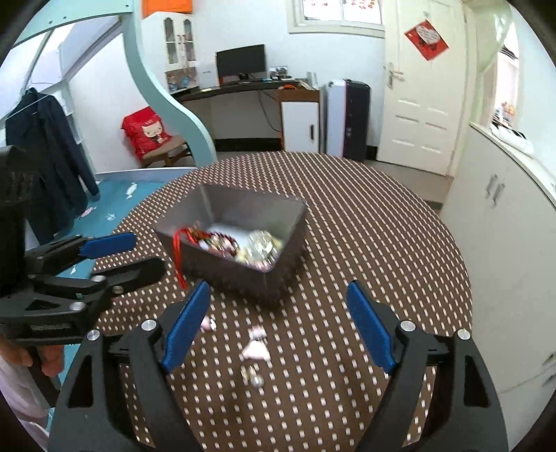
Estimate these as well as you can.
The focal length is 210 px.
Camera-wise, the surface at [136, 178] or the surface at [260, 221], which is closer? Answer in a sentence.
Between the surface at [136, 178] and the surface at [260, 221], the one that comes first in depth is the surface at [260, 221].

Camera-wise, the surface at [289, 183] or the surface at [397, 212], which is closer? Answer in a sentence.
Between the surface at [289, 183] and the surface at [397, 212], the one that comes first in depth is the surface at [397, 212].

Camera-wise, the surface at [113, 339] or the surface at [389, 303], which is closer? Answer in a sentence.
Between the surface at [113, 339] and the surface at [389, 303], the one that comes first in depth is the surface at [113, 339].

